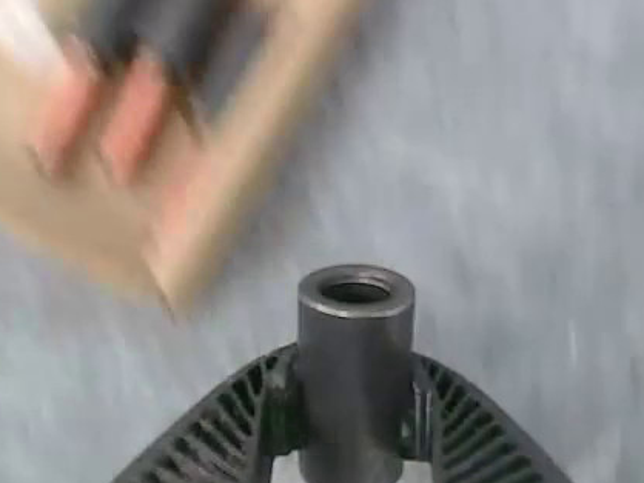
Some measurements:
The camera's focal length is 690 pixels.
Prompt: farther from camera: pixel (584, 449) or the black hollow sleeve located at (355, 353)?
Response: Comparing pixel (584, 449) with the black hollow sleeve located at (355, 353), the object at greater depth is pixel (584, 449).

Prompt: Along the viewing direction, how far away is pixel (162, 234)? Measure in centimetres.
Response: Pixel (162, 234) appears at a camera distance of 16.2 cm.

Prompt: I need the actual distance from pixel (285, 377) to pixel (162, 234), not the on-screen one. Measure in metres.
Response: The straight-line distance between pixel (285, 377) and pixel (162, 234) is 0.060 m.

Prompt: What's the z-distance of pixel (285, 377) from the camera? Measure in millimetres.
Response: From where the picture was taken, pixel (285, 377) is about 116 mm away.

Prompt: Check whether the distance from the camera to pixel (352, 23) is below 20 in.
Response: yes

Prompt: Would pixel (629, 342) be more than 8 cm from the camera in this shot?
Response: yes

